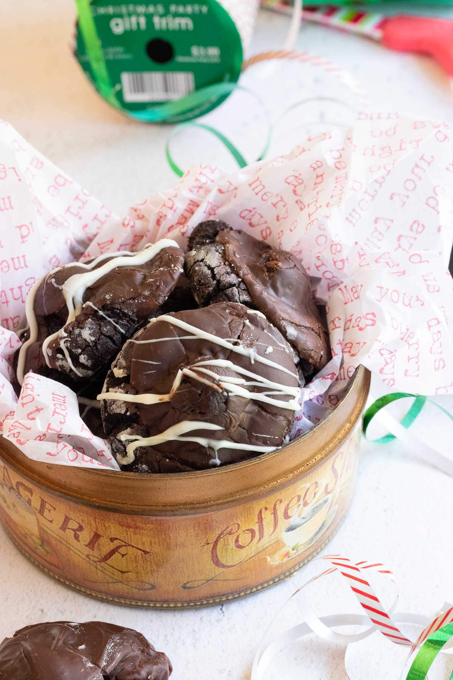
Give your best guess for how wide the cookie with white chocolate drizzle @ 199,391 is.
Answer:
About 66 millimeters.
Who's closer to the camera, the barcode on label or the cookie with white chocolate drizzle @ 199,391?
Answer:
The cookie with white chocolate drizzle.
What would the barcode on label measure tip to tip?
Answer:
About 40 millimeters.
